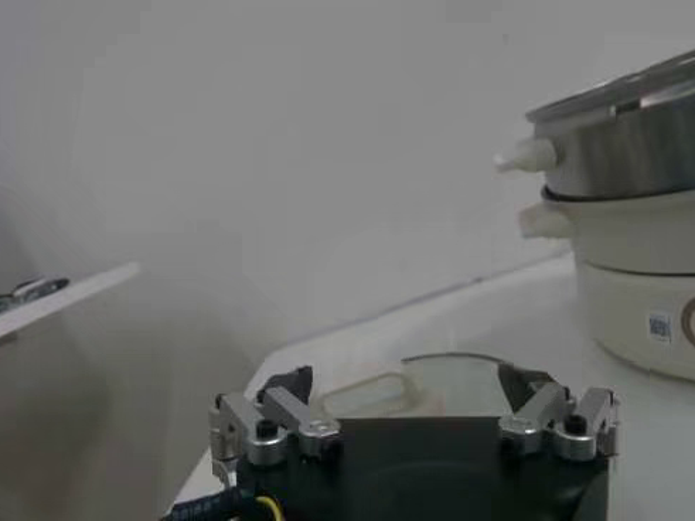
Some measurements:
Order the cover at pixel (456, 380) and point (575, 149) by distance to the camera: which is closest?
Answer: point (575, 149)
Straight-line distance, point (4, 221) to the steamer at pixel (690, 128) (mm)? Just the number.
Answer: 895
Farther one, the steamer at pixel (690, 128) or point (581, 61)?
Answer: point (581, 61)
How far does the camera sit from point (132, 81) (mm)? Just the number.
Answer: 691
